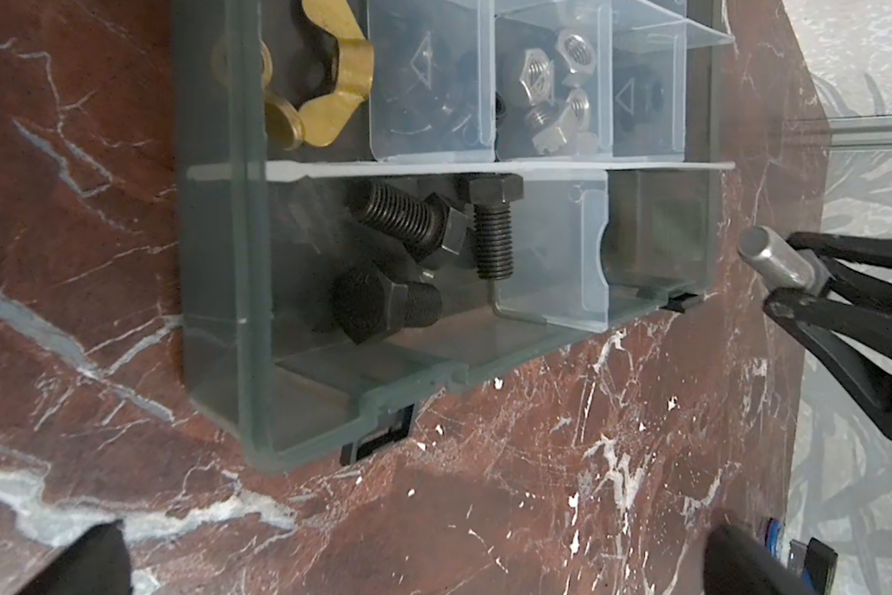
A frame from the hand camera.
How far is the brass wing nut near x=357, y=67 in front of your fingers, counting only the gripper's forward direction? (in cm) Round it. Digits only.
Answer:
13
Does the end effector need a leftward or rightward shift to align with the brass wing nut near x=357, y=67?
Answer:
left
